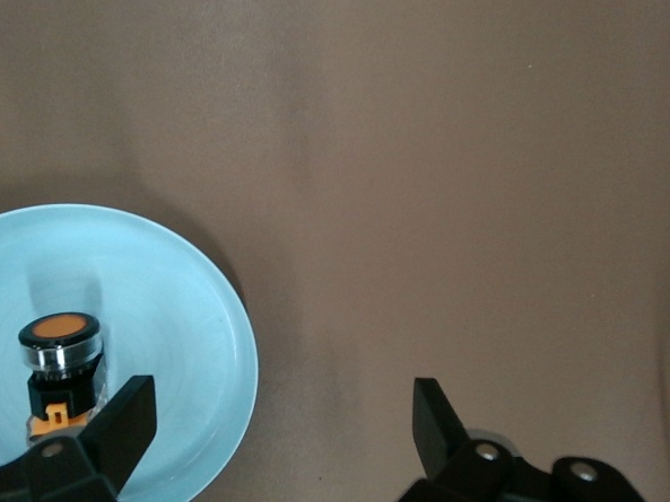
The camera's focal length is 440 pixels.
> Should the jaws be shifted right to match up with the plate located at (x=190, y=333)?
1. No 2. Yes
1.
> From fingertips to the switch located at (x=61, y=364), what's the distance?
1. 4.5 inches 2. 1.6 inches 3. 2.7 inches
1.
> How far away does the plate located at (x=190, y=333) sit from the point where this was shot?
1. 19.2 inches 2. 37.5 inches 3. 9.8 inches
3.
